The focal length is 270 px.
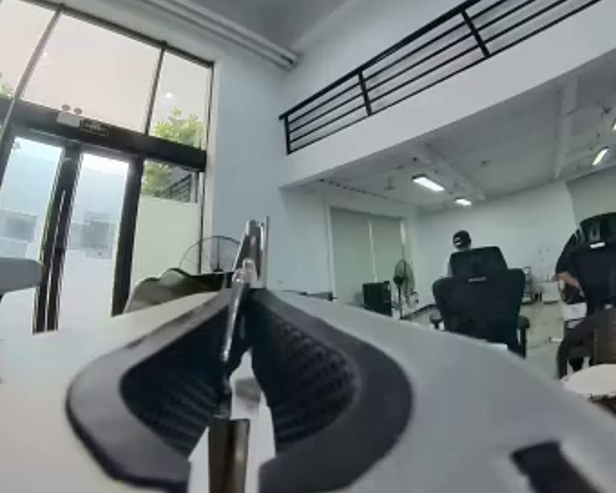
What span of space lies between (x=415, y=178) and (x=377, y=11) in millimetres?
2528

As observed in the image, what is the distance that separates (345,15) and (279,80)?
171.6cm

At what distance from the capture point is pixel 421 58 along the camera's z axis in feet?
8.993

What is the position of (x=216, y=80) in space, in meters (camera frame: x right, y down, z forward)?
(-1.362, -2.535, 3.486)

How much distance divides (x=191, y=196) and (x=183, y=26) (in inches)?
109.04

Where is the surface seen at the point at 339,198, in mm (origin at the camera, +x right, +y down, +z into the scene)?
(632, -909, 5356)

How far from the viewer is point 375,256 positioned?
627.6 cm

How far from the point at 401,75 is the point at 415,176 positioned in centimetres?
153.5

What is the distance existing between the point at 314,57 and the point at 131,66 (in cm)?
306.1

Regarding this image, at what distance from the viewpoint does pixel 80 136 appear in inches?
87.89

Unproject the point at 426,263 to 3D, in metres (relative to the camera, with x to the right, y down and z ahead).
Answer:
(3.195, 0.559, 7.631)

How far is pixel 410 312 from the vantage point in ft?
22.012

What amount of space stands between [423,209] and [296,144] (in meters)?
4.836

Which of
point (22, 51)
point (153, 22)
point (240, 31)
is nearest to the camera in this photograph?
point (22, 51)

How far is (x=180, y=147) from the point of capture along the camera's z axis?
319.4cm

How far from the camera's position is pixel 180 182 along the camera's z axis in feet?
10.924

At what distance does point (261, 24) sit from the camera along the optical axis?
13.099 ft

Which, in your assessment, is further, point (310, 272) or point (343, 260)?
point (343, 260)

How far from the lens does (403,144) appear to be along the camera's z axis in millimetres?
2894

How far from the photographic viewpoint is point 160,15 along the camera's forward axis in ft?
8.623

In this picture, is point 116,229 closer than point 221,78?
Yes

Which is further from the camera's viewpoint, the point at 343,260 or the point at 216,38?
the point at 343,260

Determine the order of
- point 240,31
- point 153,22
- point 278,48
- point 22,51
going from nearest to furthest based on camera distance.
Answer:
1. point 22,51
2. point 153,22
3. point 240,31
4. point 278,48
